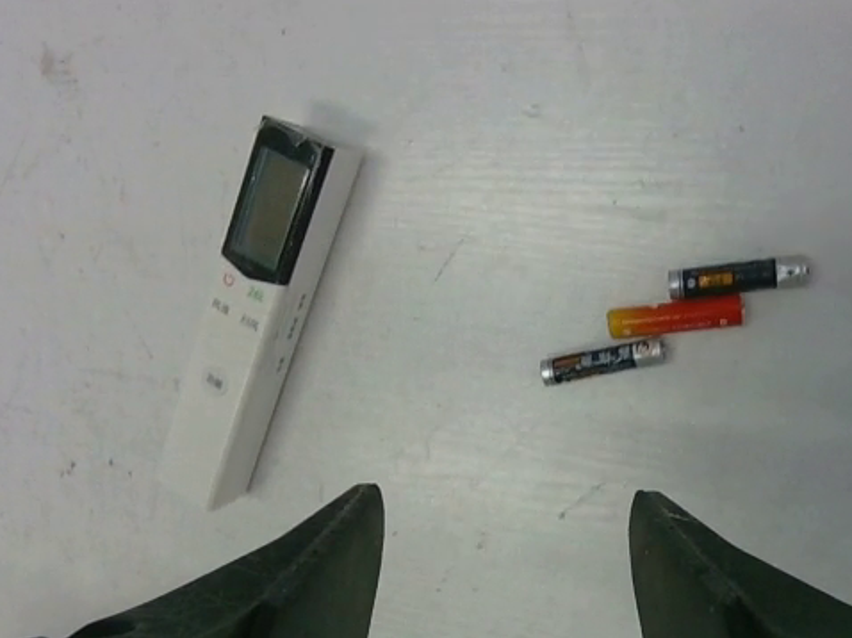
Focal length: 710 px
Compared with panning right, does panning the camera left carry less or more chance of the red-and-yellow battery located at (x=724, y=310) blocking the middle of the view?
(A) less (B) more
=> (A)
In a horizontally flipped print of this photo, which half, right or left, should you tell a friend to check for the red-and-yellow battery located at (x=724, y=310)?
(A) right (B) left
=> (B)
